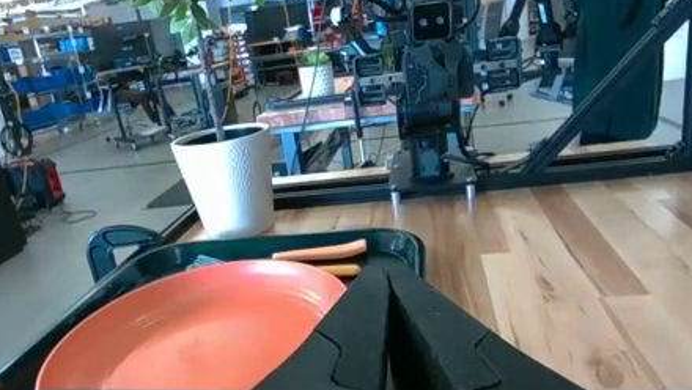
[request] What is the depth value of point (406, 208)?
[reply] It's roughly 733 mm from the lens.
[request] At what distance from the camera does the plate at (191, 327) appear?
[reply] Looks like 484 mm.
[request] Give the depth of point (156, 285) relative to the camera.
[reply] Approximately 508 mm.
